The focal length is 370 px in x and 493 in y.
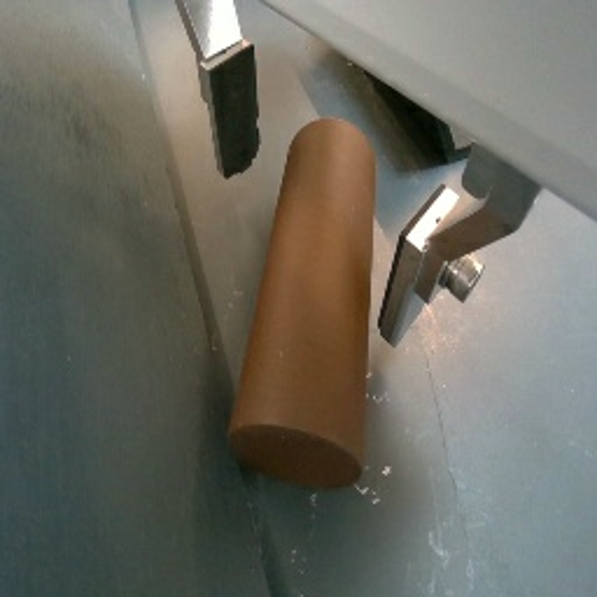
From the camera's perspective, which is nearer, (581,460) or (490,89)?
(490,89)

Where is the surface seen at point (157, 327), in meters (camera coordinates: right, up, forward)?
(-0.044, -0.007, 0.119)

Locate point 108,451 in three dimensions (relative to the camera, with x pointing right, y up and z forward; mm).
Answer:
(-45, -28, 88)

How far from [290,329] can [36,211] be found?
8.0cm

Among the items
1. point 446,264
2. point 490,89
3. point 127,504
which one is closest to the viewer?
point 490,89

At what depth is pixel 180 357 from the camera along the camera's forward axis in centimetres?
12.1

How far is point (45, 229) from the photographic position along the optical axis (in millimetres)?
106

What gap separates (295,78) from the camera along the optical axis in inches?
9.19

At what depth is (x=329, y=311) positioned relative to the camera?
10.8 cm

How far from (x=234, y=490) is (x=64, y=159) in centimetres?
10.3

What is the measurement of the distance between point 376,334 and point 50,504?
11.7 centimetres

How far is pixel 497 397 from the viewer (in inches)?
5.55

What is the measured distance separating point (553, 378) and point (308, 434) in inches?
4.50

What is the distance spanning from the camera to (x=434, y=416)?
0.448 feet

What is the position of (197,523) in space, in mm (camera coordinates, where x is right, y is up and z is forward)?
(-25, -45, 96)

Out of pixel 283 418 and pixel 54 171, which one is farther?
pixel 54 171

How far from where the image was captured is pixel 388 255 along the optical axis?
171mm

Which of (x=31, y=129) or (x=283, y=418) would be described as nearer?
(x=283, y=418)

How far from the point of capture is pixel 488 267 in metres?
0.17

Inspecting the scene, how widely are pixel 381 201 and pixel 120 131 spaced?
0.414 ft

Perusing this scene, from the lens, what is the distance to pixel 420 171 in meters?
0.20

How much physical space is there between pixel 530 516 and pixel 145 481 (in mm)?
124

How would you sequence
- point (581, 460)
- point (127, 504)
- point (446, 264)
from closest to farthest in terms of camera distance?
point (127, 504), point (446, 264), point (581, 460)
